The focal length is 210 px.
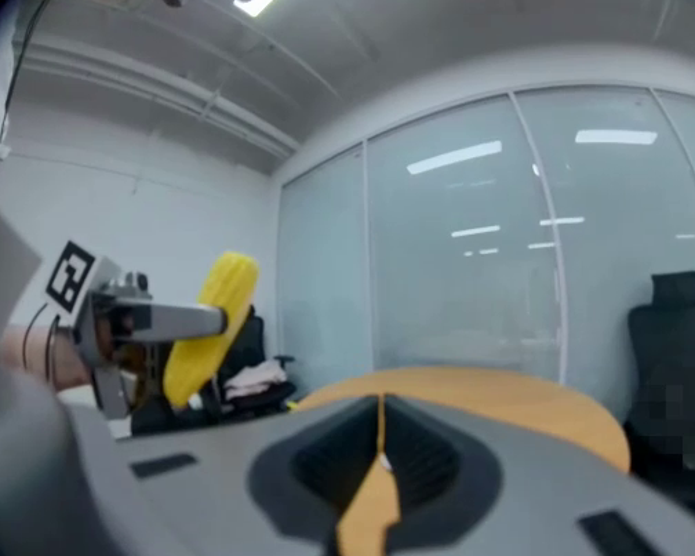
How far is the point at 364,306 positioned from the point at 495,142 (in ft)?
4.250

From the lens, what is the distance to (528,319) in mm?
752

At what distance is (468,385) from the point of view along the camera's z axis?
67.5 cm

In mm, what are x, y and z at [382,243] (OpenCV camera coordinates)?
(222, -224, 1316)

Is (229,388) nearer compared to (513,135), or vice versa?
(513,135)

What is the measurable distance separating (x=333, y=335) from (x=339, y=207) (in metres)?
0.977

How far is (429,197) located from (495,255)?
51.4 centimetres

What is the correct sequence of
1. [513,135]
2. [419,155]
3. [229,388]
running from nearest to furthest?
[513,135], [419,155], [229,388]

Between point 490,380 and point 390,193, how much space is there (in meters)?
1.213

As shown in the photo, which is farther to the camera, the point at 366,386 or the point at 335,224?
the point at 335,224

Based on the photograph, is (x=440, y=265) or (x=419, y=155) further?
(x=419, y=155)

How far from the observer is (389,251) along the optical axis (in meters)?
1.279

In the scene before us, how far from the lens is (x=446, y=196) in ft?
3.535

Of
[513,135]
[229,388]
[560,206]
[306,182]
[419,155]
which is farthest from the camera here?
[306,182]

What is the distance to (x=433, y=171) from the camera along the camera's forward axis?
113.4cm

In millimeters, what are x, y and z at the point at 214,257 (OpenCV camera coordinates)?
(-1218, -202, 1791)

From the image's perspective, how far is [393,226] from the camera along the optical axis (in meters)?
1.276

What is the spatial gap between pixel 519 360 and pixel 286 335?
5.983 ft

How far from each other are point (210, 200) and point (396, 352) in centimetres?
211.2

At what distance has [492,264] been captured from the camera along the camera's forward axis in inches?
35.12

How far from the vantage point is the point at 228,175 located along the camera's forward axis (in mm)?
1985

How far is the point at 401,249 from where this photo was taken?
4.027ft

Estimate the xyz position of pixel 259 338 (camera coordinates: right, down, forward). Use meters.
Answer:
(-0.810, 0.539, 1.816)
